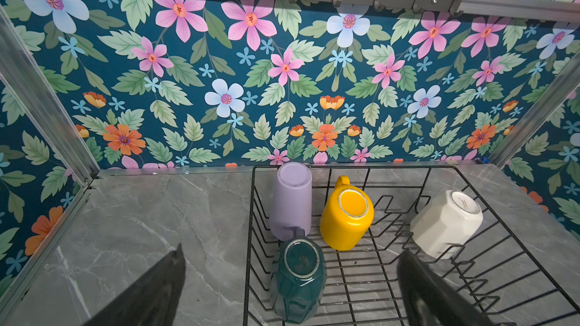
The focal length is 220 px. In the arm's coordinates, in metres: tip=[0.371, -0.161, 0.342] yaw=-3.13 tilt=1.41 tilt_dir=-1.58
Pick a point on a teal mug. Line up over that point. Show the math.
Teal mug: pixel (298, 268)
Where the gripper would land: below the image
Gap right in the image ≈ 0.031 m
Gap up in the image ≈ 0.086 m
Image right, in the arm's axes = (cos(yaw), sin(yaw)) = (cos(-3.13), sin(-3.13)) = (-1.000, -0.012)
Image up, in the arm's axes = (-sin(yaw), cos(yaw)) = (0.012, -1.000)
Move = gap right × image right + gap up × image up = 0.031 × (-1.000, -0.012) + 0.086 × (0.012, -1.000) = (-0.030, -0.086) m
New position = tip + move = (0.371, -0.161) + (-0.030, -0.086) = (0.341, -0.247) m
Distance to move = √((-0.030)² + (-0.086)²) = 0.091 m
Lined up before moving (within 0.02 m)? 0.091 ≥ 0.02, so no
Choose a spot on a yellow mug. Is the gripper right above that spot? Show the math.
Yellow mug: pixel (347, 214)
Where the gripper would land: below the image
Gap right in the image ≈ 0.116 m
Gap up in the image ≈ 0.171 m
Image right, in the arm's axes = (cos(yaw), sin(yaw)) = (cos(-3.13), sin(-3.13)) = (-1.000, -0.012)
Image up, in the arm's axes = (-sin(yaw), cos(yaw)) = (0.012, -1.000)
Move = gap right × image right + gap up × image up = 0.116 × (-1.000, -0.012) + 0.171 × (0.012, -1.000) = (-0.114, -0.172) m
New position = tip + move = (0.371, -0.161) + (-0.114, -0.172) = (0.257, -0.333) m
Distance to move = √((-0.114)² + (-0.172)²) = 0.206 m
Lined up (within 0.02 m)? 0.206 ≥ 0.02, so no
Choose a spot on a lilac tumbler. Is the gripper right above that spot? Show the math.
Lilac tumbler: pixel (292, 208)
Where the gripper would land: below the image
Gap right in the image ≈ 0.027 m
Gap up in the image ≈ 0.188 m
Image right, in the arm's axes = (cos(yaw), sin(yaw)) = (cos(-3.13), sin(-3.13)) = (-1.000, -0.012)
Image up, in the arm's axes = (-sin(yaw), cos(yaw)) = (0.012, -1.000)
Move = gap right × image right + gap up × image up = 0.027 × (-1.000, -0.012) + 0.188 × (0.012, -1.000) = (-0.025, -0.188) m
New position = tip + move = (0.371, -0.161) + (-0.025, -0.188) = (0.346, -0.349) m
Distance to move = √((-0.025)² + (-0.188)²) = 0.190 m
Lined up (within 0.02 m)? 0.190 ≥ 0.02, so no
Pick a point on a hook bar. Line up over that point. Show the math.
Hook bar: pixel (337, 1)
Where the gripper would land: below the image
Gap right in the image ≈ 0.075 m
Gap up in the image ≈ 0.363 m
Image right, in the arm's axes = (cos(yaw), sin(yaw)) = (cos(-3.13), sin(-3.13)) = (-1.000, -0.012)
Image up, in the arm's axes = (-sin(yaw), cos(yaw)) = (0.012, -1.000)
Move = gap right × image right + gap up × image up = 0.075 × (-1.000, -0.012) + 0.363 × (0.012, -1.000) = (-0.071, -0.364) m
New position = tip + move = (0.371, -0.161) + (-0.071, -0.364) = (0.300, -0.525) m
Distance to move = √((-0.071)² + (-0.364)²) = 0.371 m
Lined up before moving (within 0.02 m)? 0.371 ≥ 0.02, so no
